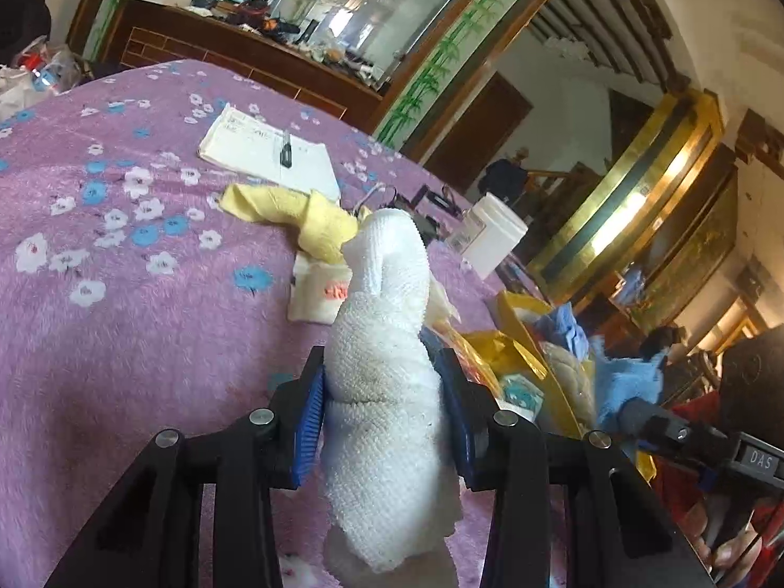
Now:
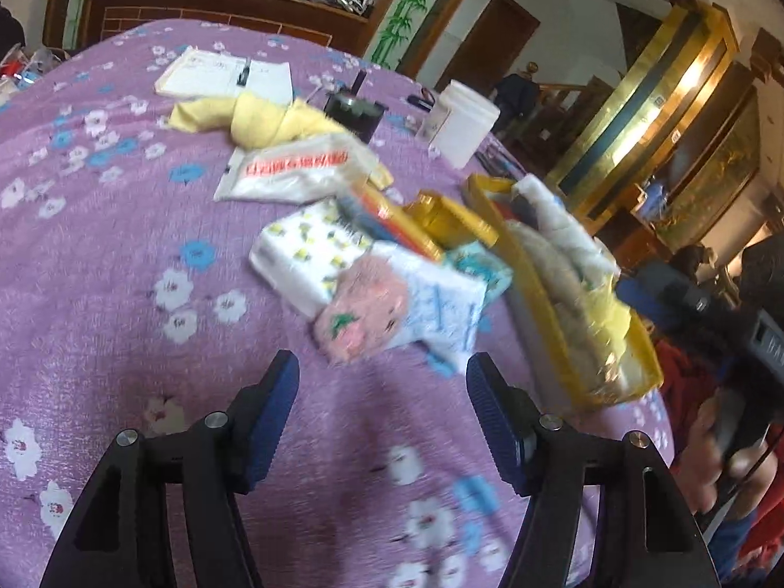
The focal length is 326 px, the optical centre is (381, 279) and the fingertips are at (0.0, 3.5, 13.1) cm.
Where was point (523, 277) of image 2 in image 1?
[556, 400]
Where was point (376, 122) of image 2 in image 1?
[430, 239]
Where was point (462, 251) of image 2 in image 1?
[508, 379]
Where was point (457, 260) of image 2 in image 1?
[504, 388]
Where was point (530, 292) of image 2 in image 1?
[562, 414]
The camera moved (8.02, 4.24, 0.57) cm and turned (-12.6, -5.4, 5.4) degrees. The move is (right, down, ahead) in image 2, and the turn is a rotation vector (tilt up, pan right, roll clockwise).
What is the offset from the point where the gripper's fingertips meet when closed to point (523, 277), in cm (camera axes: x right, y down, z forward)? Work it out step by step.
Match in image 1: (556, 400)
Lens distortion: too large to triangulate
Depth by eye ≈ 26.7 cm
Right of the camera ≈ 12.5 cm
Down from the camera ≈ -0.2 cm
From the fingertips = (right, down, depth) - fingertips = (12.5, -0.2, 26.7) - (0.0, 3.5, 13.1) = (12.5, -3.7, 13.6) cm
Would closing now pinch that exact spot? no
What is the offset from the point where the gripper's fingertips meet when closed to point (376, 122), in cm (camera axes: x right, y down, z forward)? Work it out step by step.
Match in image 1: (430, 239)
Lens distortion: small
Without the rotation = (430, 239) rotated by (12.6, 5.4, -5.4) degrees = (458, 155)
Parallax in x = 458 - 376 = 82 px
Pixels from centre = 458 - 381 = 77 px
Depth = (focal length · move right - pixels from centre · move ahead) / parallax = (326 · 8.02 - 77 · 0.57) / 82 = (2614.52 - 43.89) / 82 = 2570.63 / 82 = 31.3 cm
Right of the camera ≈ -0.6 cm
Down from the camera ≈ -16.4 cm
From the fingertips = (right, down, depth) - fingertips = (-0.6, -16.4, 31.3) - (0.0, 3.5, 13.1) = (-0.6, -19.9, 18.2) cm
Would closing now pinch that exact spot? no
